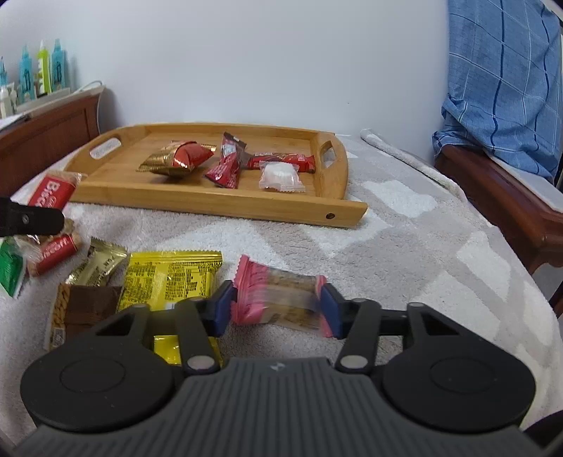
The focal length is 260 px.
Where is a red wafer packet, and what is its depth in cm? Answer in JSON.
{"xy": [305, 162], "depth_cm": 30.6}
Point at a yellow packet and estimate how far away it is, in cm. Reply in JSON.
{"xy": [161, 278], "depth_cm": 15.3}
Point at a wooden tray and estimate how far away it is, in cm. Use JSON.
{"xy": [141, 189], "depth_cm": 22.5}
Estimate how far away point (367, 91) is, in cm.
57.1
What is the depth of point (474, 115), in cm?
45.1
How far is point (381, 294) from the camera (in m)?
0.181
